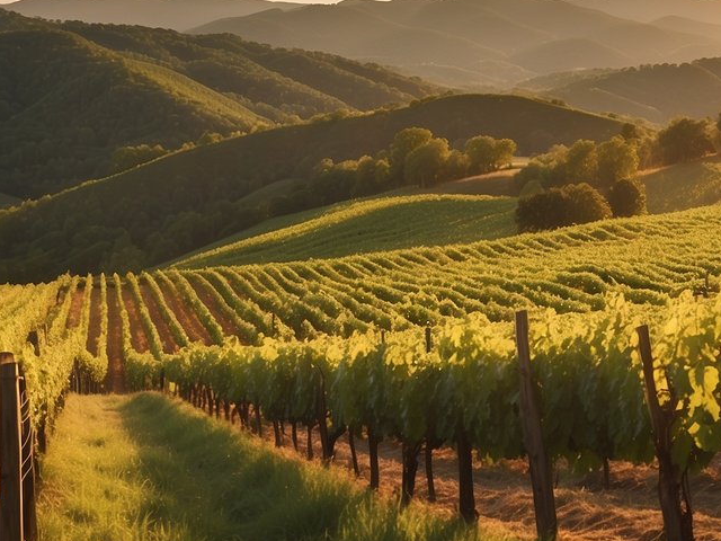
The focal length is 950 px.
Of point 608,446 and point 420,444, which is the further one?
point 420,444

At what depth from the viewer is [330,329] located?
132ft

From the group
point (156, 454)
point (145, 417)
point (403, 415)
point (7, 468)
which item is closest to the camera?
point (7, 468)

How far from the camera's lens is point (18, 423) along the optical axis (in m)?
6.25

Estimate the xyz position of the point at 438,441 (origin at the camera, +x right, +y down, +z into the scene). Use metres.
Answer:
(0.88, 1.89, 10.64)

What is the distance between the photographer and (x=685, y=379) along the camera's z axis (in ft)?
23.0

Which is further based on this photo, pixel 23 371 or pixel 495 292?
pixel 495 292

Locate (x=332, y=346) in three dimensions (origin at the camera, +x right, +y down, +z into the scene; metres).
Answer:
(-0.41, 1.22, 15.70)

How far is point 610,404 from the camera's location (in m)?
8.79

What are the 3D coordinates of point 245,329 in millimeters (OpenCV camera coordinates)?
(-5097, 2660, 44842)

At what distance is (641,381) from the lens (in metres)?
8.21

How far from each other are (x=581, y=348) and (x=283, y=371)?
944cm

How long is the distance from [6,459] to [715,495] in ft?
25.2

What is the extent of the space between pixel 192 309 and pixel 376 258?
10.5 meters

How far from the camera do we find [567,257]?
44.1 meters

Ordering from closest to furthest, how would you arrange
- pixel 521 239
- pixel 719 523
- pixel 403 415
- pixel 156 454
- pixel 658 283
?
pixel 719 523 < pixel 403 415 < pixel 156 454 < pixel 658 283 < pixel 521 239

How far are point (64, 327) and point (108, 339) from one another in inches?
86.5

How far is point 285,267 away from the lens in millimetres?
60267

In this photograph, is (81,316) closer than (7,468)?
No

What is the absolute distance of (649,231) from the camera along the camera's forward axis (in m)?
50.9

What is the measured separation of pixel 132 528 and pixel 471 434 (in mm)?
3606

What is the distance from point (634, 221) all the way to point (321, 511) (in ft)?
163

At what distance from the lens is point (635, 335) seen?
21.1ft
